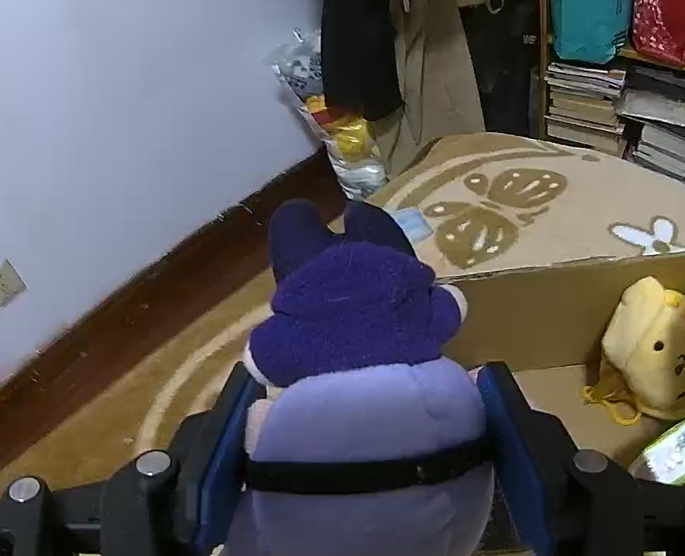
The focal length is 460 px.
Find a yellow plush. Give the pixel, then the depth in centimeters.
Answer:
[668,357], 22.0 centimeters

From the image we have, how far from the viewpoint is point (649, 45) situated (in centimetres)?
77.5

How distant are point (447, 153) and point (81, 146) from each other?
79.2cm

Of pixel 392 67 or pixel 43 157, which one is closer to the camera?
pixel 43 157

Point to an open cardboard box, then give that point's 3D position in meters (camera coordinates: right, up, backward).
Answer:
(528, 304), at (0.109, -0.017, -0.258)

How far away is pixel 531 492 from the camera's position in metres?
0.07

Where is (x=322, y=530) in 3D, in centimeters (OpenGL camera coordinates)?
(-0.4, -5.0, -8.3)

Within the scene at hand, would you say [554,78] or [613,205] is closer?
[613,205]

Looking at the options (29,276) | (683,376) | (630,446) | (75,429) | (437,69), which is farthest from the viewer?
(437,69)

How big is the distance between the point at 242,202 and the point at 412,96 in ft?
1.80

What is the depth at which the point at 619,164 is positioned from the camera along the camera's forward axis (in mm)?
495

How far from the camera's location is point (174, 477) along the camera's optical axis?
0.244 feet

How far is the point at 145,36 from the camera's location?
2.879 feet

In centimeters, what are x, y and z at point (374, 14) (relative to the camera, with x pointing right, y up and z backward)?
(6.5, 59.4, -92.9)

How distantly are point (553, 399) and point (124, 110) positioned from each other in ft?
3.33

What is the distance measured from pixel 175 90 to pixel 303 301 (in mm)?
1069

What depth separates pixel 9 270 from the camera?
86.6cm

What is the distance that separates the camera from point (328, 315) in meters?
0.10

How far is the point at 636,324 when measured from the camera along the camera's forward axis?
0.745 feet

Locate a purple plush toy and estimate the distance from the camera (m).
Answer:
(363, 424), 0.088 m
